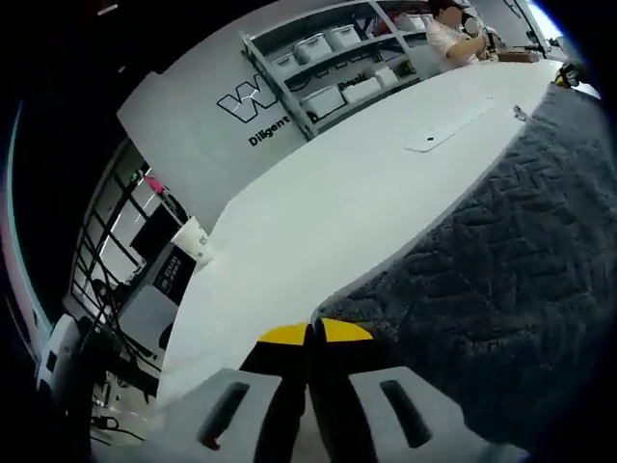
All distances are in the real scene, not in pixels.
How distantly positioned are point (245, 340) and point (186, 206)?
2477mm

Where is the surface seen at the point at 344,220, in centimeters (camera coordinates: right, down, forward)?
(3.2, -1.1, 20.2)

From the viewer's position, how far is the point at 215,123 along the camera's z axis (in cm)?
194.0

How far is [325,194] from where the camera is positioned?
0.276m

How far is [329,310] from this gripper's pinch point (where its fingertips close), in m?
0.014

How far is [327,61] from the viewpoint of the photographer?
1795 mm

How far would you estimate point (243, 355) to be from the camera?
0.139 metres

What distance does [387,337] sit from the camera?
0.296 feet

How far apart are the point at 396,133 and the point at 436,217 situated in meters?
0.241

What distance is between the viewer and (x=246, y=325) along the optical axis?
0.166 meters

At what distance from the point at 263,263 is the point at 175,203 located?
89.84 inches

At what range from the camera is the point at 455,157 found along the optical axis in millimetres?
166

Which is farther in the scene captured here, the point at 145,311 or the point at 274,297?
the point at 145,311

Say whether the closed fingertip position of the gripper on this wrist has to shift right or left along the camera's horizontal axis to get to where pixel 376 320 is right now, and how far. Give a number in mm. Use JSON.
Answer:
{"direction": "right", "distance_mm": 38}

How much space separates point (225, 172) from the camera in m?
2.187

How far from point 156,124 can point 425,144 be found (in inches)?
107.18

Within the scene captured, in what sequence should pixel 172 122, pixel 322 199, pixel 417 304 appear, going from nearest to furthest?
pixel 417 304
pixel 322 199
pixel 172 122

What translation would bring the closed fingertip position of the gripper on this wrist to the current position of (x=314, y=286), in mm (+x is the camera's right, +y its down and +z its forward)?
(4, -7, 33)

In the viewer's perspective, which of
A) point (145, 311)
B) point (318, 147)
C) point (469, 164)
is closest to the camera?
point (469, 164)

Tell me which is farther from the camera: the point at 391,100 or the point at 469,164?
the point at 391,100

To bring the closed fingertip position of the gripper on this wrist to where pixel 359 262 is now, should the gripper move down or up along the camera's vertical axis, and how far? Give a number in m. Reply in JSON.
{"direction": "up", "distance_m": 0.027}

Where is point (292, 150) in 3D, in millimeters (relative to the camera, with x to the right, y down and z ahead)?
(-240, -965, 2304)

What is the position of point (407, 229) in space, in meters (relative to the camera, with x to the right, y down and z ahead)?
(0.072, -0.002, 0.144)

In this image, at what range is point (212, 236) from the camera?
1.649 feet

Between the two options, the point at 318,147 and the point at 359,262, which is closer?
the point at 359,262

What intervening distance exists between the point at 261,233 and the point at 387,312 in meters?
0.237

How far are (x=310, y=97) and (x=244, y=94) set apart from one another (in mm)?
827
